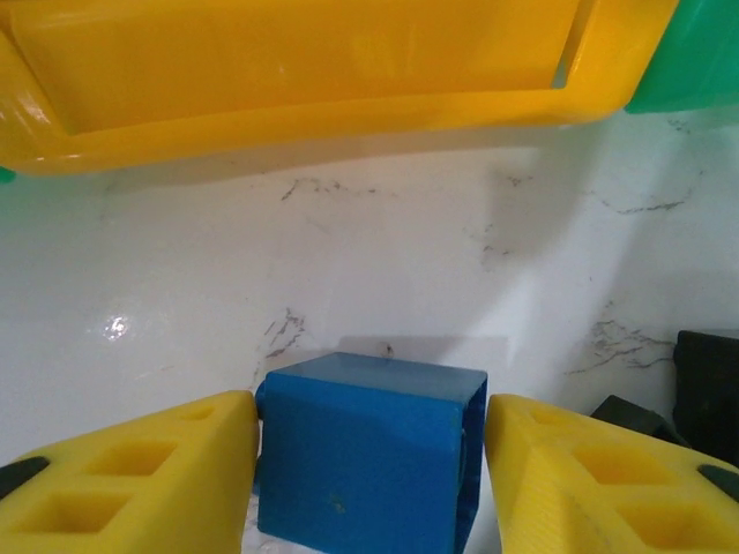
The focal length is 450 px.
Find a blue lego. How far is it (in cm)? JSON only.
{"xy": [371, 464], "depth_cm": 8.4}
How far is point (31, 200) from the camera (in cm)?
11.2
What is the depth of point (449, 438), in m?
0.080
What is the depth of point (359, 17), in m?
0.073
